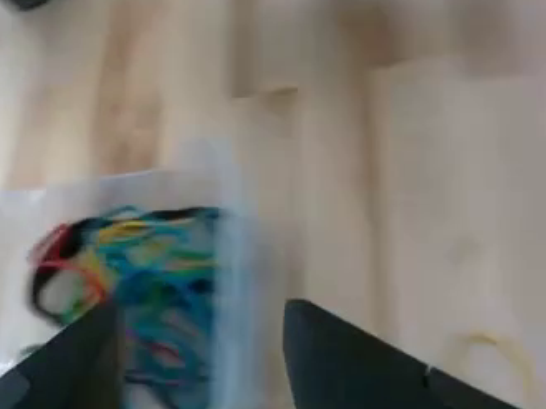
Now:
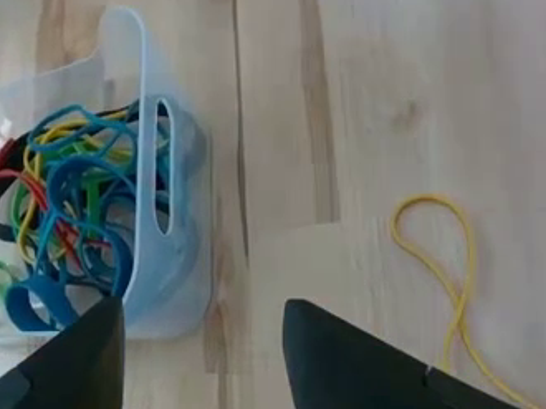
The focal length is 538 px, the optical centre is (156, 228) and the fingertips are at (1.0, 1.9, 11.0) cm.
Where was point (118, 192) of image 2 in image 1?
[182, 301]
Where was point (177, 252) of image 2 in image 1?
[238, 364]
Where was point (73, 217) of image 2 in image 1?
[136, 320]
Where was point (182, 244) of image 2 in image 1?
[242, 355]
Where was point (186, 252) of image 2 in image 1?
[245, 364]
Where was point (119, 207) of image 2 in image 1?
[183, 316]
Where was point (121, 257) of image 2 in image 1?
[186, 366]
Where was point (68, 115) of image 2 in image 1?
[130, 214]
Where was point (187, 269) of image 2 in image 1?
[246, 380]
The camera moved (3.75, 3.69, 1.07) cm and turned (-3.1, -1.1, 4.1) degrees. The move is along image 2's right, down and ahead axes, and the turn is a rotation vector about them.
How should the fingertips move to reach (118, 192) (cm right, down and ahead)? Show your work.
Match in image 1: (182, 301)
Lens distortion: small
Corrected for the turn = (182, 301) rotated by (3.1, 1.1, -4.1) degrees = (196, 269)
Parallax in x = 196 - 118 = 78 px
Pixels from centre = 196 - 156 = 40 px
Depth = (focal length * move right - pixels from centre * move ahead) / parallax = (538 * 3.75 - 40 * 1.07) / 78 = (2017.5 - 42.8) / 78 = 1974.7 / 78 = 25.3 cm
Right of the camera = (x - centre x) * depth / focal length = (118 - 156) * 25.3 / 538 = -1.8 cm
Down from the camera = (y - centre y) * depth / focal length = (192 - 228) * 25.3 / 538 = -1.7 cm
From the fingertips = (right, down, depth) - fingertips = (-1.8, -1.7, 25.3) - (1.0, 1.9, 11.0) = (-2.8, -3.6, 14.3) cm
Between the fingers? no
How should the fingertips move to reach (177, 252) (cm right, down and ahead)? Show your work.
Match in image 1: (238, 364)
Lens distortion: small
Corrected for the turn = (238, 364) rotated by (3.1, 1.1, -4.1) degrees = (256, 327)
Parallax in x = 256 - 177 = 79 px
Pixels from centre = 256 - 156 = 100 px
Depth = (focal length * move right - pixels from centre * move ahead) / parallax = (538 * 3.75 - 100 * 1.07) / 79 = (2017.5 - 107) / 79 = 1910.5 / 79 = 24.2 cm
Right of the camera = (x - centre x) * depth / focal length = (177 - 156) * 24.2 / 538 = 0.9 cm
Down from the camera = (y - centre y) * depth / focal length = (252 - 228) * 24.2 / 538 = 1.1 cm
From the fingertips = (right, down, depth) - fingertips = (0.9, 1.1, 24.2) - (1.0, 1.9, 11.0) = (-0.1, -0.8, 13.2) cm
Between the fingers? no
